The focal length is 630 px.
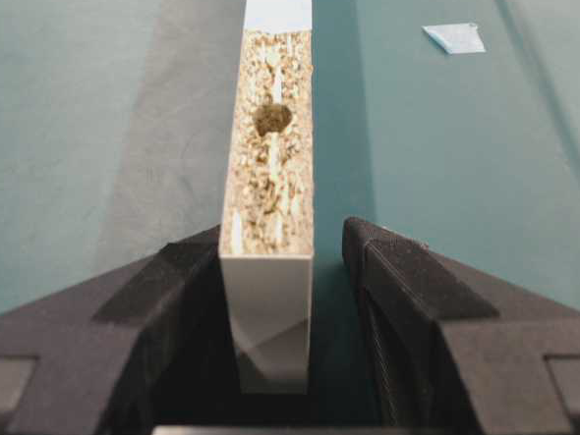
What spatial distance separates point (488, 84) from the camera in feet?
0.63

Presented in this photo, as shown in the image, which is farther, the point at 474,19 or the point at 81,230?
the point at 474,19

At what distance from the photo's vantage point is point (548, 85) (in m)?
0.19

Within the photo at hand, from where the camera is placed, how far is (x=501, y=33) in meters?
0.21

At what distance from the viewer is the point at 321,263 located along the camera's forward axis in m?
0.17

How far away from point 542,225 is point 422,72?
6.3cm

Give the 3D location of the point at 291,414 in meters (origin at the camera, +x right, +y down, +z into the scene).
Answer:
(0.000, 0.048, 0.153)

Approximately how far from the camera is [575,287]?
0.15 meters

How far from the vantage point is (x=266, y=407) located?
0.15 metres

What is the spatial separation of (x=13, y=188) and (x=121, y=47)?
6.2cm

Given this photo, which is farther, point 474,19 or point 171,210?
point 474,19

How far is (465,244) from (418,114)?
4.7 cm

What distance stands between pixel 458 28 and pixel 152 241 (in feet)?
0.41

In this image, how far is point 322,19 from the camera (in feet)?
0.69

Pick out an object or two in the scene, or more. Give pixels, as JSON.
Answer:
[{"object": "wooden board", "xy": [272, 184]}]

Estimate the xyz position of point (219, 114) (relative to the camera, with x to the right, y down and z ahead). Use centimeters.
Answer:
(-2.1, -3.1, 18.5)

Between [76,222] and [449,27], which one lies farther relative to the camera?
[449,27]

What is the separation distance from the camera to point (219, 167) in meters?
0.17
